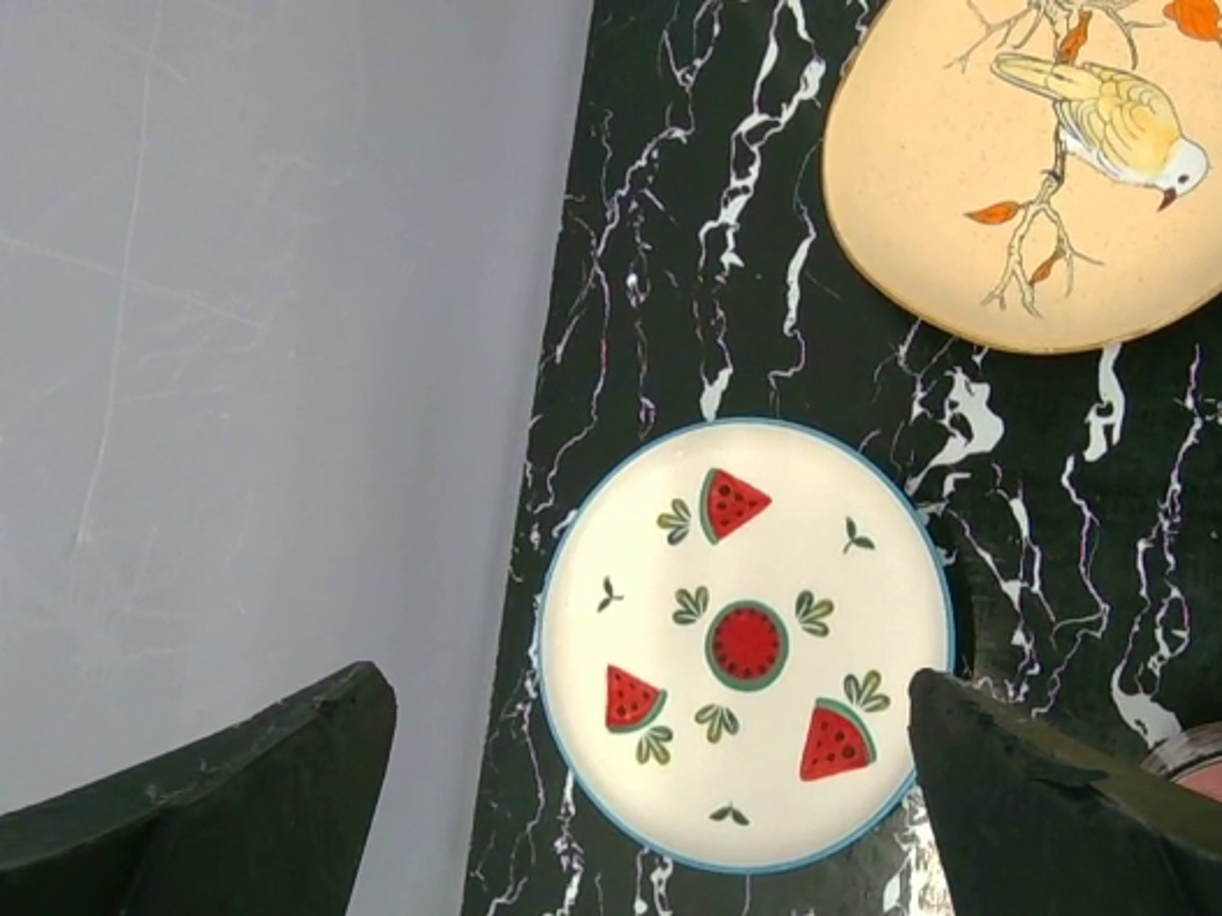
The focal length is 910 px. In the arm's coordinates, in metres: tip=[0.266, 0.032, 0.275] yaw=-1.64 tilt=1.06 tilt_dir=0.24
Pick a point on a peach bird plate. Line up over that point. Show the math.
Peach bird plate: at (1058, 172)
Going straight down, the gripper lands at: (952, 680)
Gap right in the picture ~ 0.051 m
Gap up in the picture ~ 0.210 m
Picture right, in the arm's axes = (cos(yaw), sin(yaw)) = (cos(-1.64), sin(-1.64)) = (-0.069, -0.998)
Picture up, in the arm's axes = (-sin(yaw), cos(yaw)) = (0.998, -0.069)
Move = gap right * picture right + gap up * picture up = 0.051 * (-0.069, -0.998) + 0.210 * (0.998, -0.069) = (0.206, -0.065) m
Target = tip + move = (0.266, 0.032) + (0.206, -0.065) = (0.472, -0.033) m
Length of the move = sqrt(0.206**2 + (-0.065)**2) = 0.216 m
Lined up already (within 0.02 m)? 0.216 >= 0.02, so no
